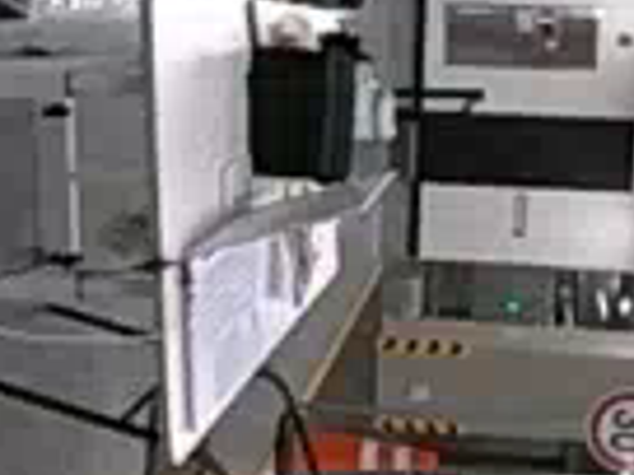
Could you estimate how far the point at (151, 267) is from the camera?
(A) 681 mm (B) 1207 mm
(B) 1207 mm
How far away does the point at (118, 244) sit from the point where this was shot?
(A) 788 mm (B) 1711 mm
(B) 1711 mm
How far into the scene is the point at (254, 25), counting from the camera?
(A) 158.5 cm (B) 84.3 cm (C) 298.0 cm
(A) 158.5 cm
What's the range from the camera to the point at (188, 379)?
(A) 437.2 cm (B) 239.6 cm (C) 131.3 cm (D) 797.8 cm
(C) 131.3 cm
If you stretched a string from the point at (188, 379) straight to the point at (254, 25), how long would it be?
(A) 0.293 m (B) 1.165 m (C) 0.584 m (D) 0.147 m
(C) 0.584 m
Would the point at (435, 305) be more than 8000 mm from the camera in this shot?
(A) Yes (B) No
(A) Yes
